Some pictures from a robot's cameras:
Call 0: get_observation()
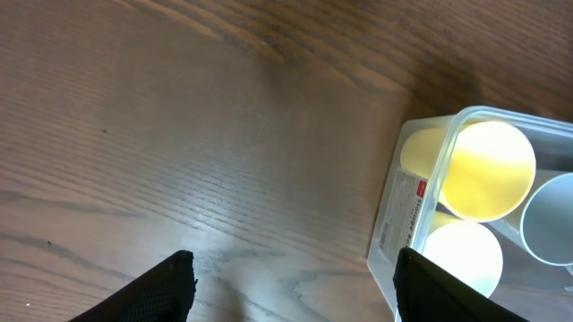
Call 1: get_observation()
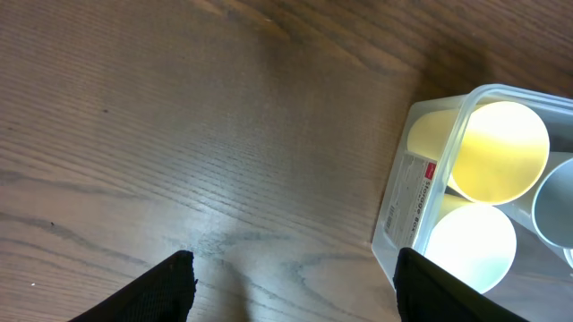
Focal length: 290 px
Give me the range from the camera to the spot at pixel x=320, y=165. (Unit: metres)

0.287

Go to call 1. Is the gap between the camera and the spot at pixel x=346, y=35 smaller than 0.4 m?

Yes.

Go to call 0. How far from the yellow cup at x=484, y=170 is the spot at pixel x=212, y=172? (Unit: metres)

0.240

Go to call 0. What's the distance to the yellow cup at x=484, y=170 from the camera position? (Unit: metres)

0.241

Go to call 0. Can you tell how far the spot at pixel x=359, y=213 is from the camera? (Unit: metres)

0.303

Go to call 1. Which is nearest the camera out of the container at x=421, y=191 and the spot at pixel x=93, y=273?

container at x=421, y=191

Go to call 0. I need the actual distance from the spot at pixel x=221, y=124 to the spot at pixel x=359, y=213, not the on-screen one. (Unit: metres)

0.165

